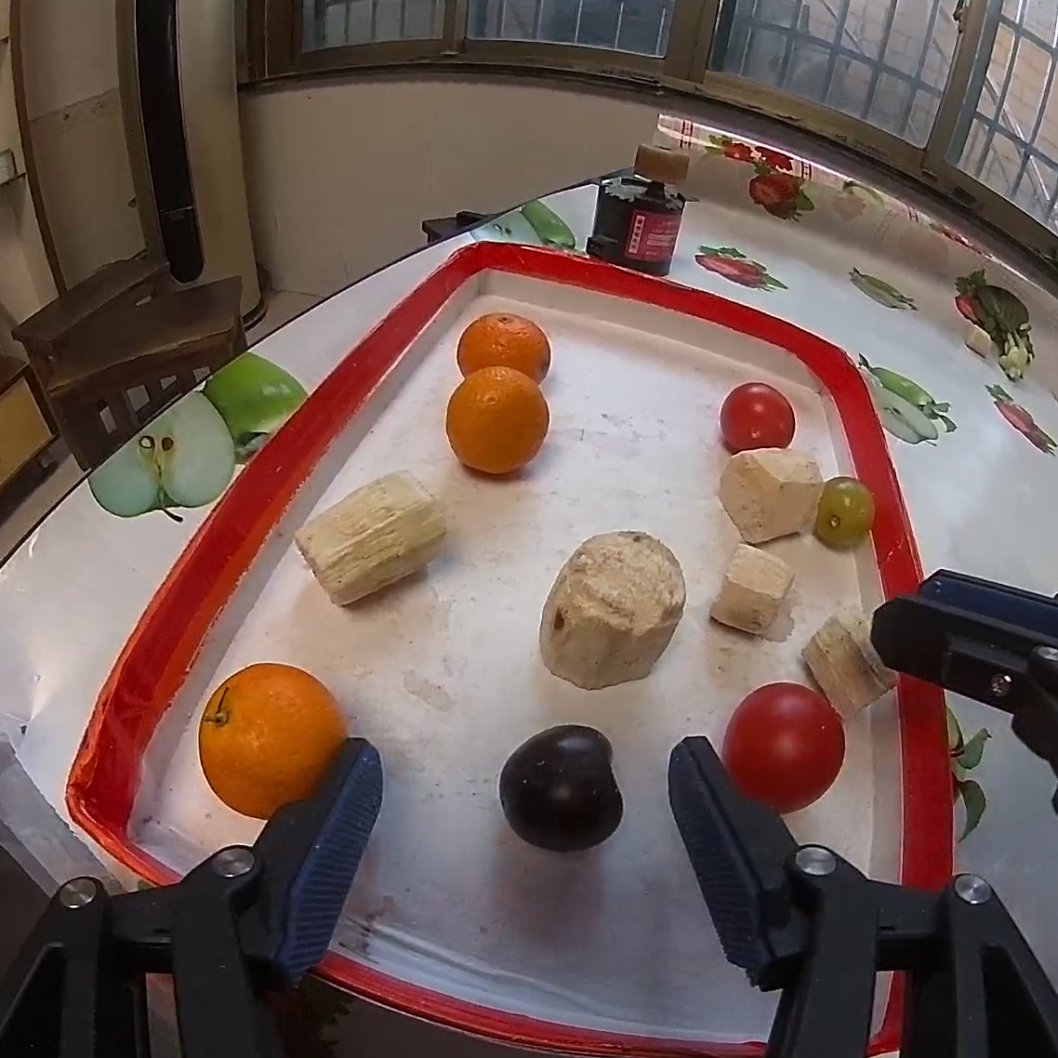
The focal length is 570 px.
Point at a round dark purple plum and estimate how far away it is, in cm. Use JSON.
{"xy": [560, 787], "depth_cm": 11.2}
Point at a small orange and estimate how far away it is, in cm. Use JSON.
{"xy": [270, 739], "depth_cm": 10.6}
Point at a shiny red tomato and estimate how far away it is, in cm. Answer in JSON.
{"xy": [783, 746], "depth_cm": 11.9}
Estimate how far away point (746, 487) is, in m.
0.181
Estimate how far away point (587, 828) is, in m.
0.112
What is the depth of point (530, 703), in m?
0.147
